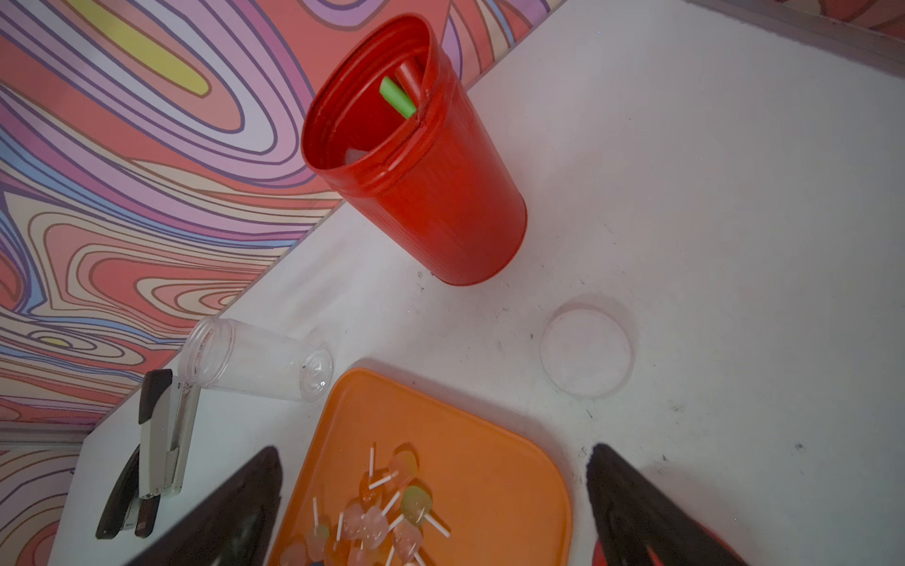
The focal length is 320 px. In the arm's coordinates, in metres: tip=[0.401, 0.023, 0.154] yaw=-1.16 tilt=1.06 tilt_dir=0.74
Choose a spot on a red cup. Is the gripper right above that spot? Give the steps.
Red cup: at (429, 183)
Going straight down, the gripper lands at: (549, 468)
Gap right in the image ~ -0.020 m
Gap up in the image ~ 0.136 m
Image right, in the arm's axes = (cos(yaw), sin(yaw)) = (cos(-1.16), sin(-1.16)) = (0.399, -0.917)
Image up, in the arm's axes = (-sin(yaw), cos(yaw)) = (0.917, 0.399)
Move = gap right * image right + gap up * image up = -0.020 * (0.399, -0.917) + 0.136 * (0.917, 0.399) = (0.117, 0.073) m
Target = tip + move = (0.401, 0.023) + (0.117, 0.073) = (0.518, 0.096) m
Distance to move = sqrt(0.117**2 + 0.073**2) = 0.138 m
Lined up (within 0.02 m)? 0.138 >= 0.02, so no
